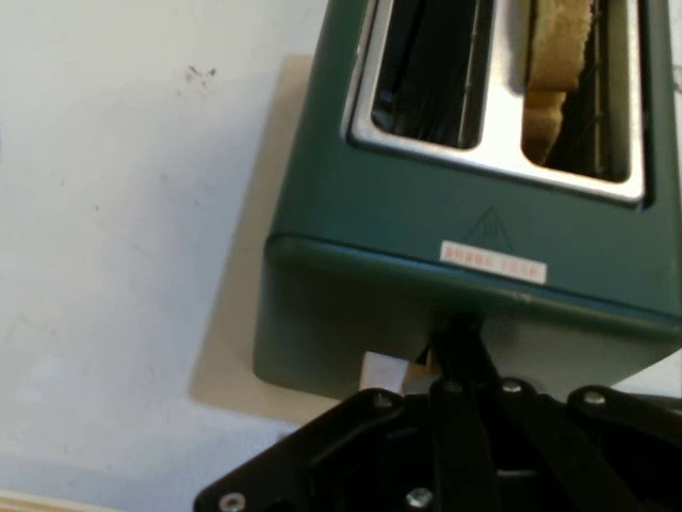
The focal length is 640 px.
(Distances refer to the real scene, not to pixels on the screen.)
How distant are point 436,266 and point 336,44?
0.264 feet

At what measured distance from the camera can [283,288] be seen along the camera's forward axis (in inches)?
7.25

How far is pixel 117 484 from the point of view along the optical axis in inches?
11.23

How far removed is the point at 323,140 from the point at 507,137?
5.6cm

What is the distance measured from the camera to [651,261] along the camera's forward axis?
0.593 feet

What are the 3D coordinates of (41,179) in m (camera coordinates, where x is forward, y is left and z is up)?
(0.342, 0.158, 0.040)

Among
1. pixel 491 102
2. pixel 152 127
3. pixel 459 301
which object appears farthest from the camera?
pixel 152 127

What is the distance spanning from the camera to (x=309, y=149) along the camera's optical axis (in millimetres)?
184

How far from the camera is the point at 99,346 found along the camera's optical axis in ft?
1.015

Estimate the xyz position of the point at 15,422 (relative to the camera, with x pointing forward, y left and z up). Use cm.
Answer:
(29.0, 14.5, -7.5)

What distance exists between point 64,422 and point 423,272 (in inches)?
8.02

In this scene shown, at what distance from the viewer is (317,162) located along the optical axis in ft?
0.592

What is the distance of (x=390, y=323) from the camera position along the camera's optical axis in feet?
0.631

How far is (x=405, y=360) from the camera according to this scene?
0.217m

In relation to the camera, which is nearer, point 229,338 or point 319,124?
point 319,124

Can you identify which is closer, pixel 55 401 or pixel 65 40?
pixel 55 401

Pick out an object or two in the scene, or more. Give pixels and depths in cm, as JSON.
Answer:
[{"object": "toaster", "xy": [405, 213], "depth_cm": 17.6}, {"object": "toast", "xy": [554, 63], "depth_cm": 19.2}]

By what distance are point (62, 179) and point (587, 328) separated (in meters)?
0.279
